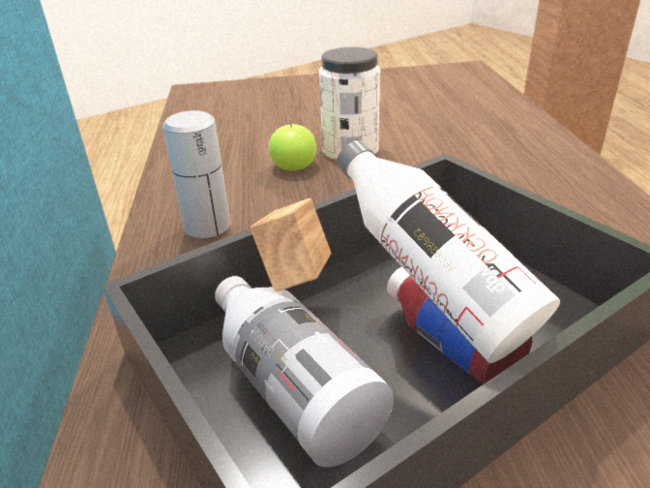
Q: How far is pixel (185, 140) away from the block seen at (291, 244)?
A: Looks like 20 cm.
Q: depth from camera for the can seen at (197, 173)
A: The camera is 58 cm from the can seen at (197, 173).
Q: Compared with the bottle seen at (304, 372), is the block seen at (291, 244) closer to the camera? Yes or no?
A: No
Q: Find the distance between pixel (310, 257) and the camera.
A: The camera is 43 cm from pixel (310, 257).
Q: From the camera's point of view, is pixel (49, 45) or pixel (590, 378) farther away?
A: I'd go with pixel (49, 45).
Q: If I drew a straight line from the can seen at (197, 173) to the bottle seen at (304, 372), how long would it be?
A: About 29 cm, straight-line.
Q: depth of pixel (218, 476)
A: Pixel (218, 476) sits about 30 cm away.
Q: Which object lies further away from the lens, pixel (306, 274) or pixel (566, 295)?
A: Pixel (566, 295), I'd say.
